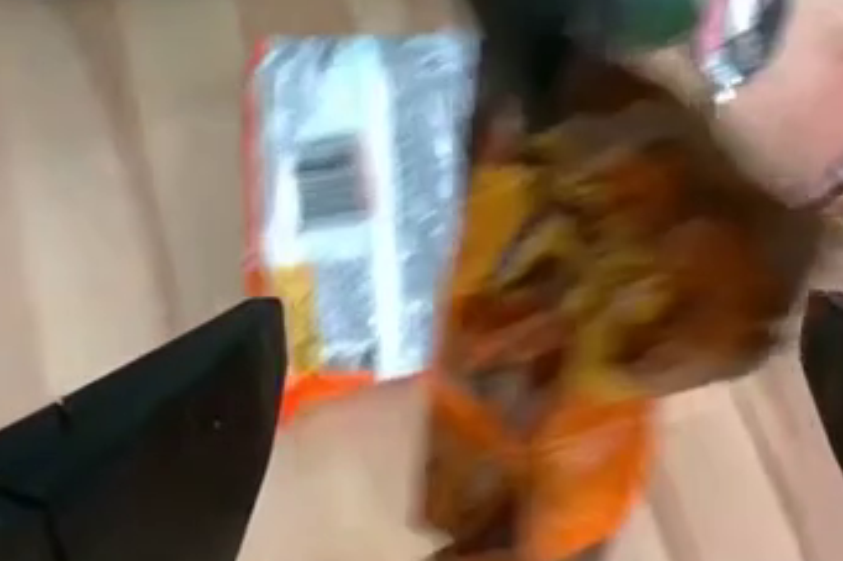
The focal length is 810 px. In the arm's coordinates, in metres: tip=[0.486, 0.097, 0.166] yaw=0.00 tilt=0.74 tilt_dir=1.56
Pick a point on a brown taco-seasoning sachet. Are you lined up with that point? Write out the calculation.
Brown taco-seasoning sachet: pixel (631, 265)
Spot straight below the gripper: (566, 337)
Error right in the image ≈ 0.007 m
Error up in the image ≈ 0.006 m
Image right, in the arm's axes = (cos(yaw), sin(yaw)) = (cos(0.00), sin(0.00)) = (1.000, 0.000)
Image up, in the arm's axes = (-sin(yaw), cos(yaw)) = (0.000, 1.000)
Move = error right × image right + error up × image up = 0.007 × (1.000, 0.000) + 0.006 × (0.000, 1.000) = (0.007, 0.006) m
Target = tip + move = (0.486, 0.097) + (0.007, 0.006) = (0.493, 0.103) m
Length of the move = √(0.007² + 0.006²) = 0.009 m
Lined up (within 0.02 m)? 0.009 < 0.02, so yes
